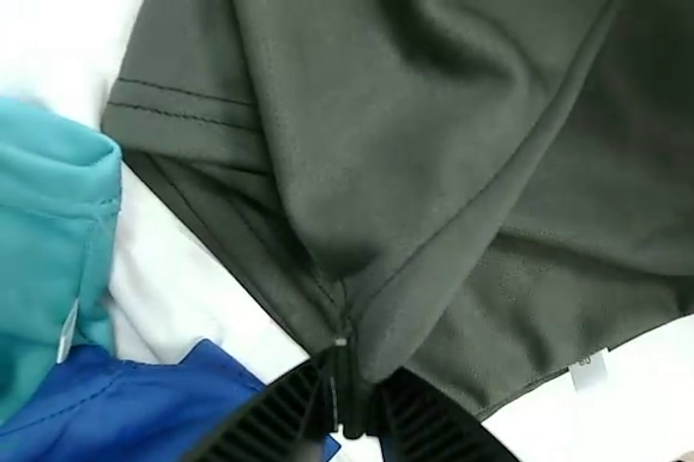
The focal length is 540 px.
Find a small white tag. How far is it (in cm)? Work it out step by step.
Location: (590, 371)
Edge pixels: (573, 381), (606, 364)
Apparent size = sqrt((606 - 573)^2 + (381 - 364)^2) = 37 px
Real size ≈ 1.4 cm
Distance = focal length * real size / apparent size = 540 * 1.4 / 37 = 20.4 cm
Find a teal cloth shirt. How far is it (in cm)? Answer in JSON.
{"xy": [60, 166], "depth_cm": 14.8}
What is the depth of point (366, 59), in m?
0.153
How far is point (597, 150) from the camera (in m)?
0.174
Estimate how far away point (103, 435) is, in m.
0.167
